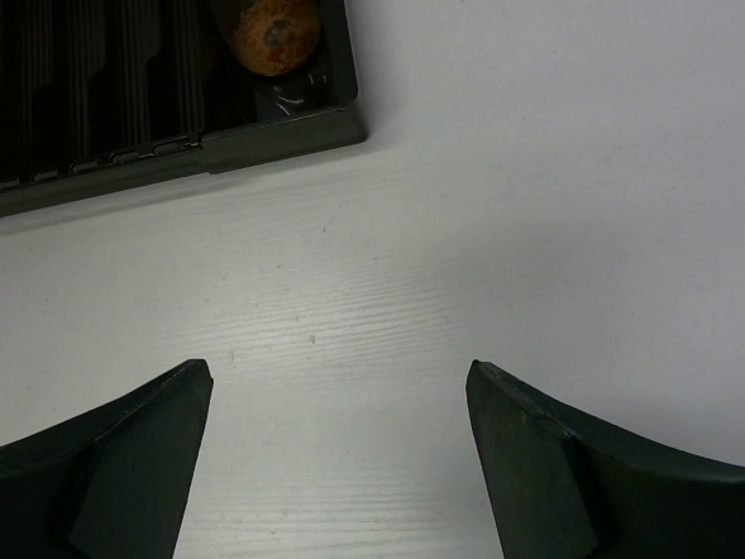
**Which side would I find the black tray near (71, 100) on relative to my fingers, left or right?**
Left, that's it.

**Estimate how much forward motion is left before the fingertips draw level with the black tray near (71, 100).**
10.1 in in the pointing direction.

